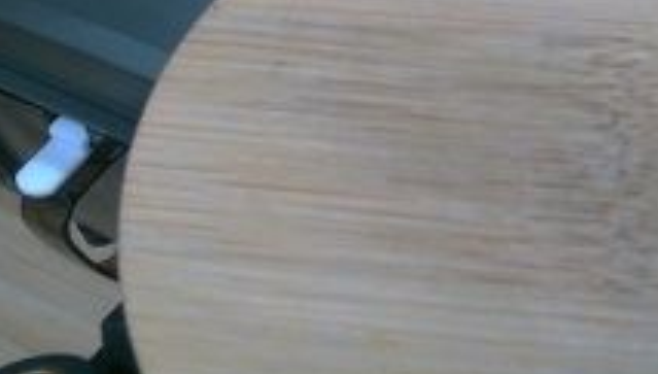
How far does the camera sit from point [223, 248], in inches? A rough figure will do. Just the number.
3
Please report the distance between the lens and point [653, 17]. Use inches. A rough figure will do. Just the number.
3
camera to point [257, 205] distance pls
Use inches. A rough figure will do. Just the number.
3
From the viewpoint of this shot, is the round bamboo lid at pixel [588, 227] under 1 inch away?
no
Point [270, 66] is how far from the camera, in inches? A rough figure will do. Just the number.
3
